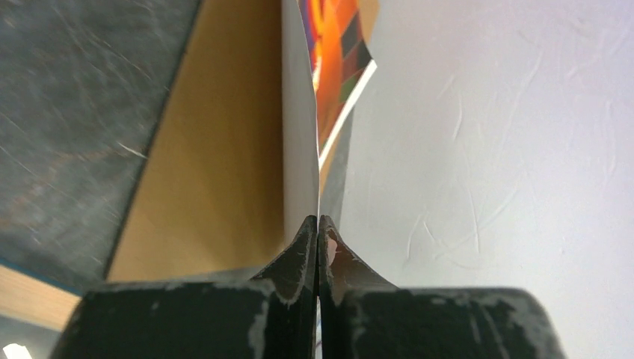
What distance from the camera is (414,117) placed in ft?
1.76

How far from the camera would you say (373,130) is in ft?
1.88

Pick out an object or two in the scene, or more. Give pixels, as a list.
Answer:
- white sheet (300, 134)

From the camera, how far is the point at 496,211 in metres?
0.54

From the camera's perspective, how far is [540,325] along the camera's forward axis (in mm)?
32

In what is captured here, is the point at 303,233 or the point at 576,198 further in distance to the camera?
the point at 576,198

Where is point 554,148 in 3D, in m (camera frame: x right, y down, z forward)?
(0.341, -0.047, 0.470)

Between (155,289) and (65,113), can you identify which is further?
(65,113)

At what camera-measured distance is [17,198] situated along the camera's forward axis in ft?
0.48

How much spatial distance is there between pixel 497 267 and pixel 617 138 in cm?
26.8

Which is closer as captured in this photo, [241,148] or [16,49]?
[16,49]

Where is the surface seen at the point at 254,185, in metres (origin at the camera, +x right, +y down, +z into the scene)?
(-0.066, 0.004, 0.314)

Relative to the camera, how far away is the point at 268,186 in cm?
34.0

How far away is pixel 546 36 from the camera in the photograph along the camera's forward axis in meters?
0.43

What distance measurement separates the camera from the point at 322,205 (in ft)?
1.71

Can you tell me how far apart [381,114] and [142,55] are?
431mm

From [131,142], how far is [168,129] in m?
0.02

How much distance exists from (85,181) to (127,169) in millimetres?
24
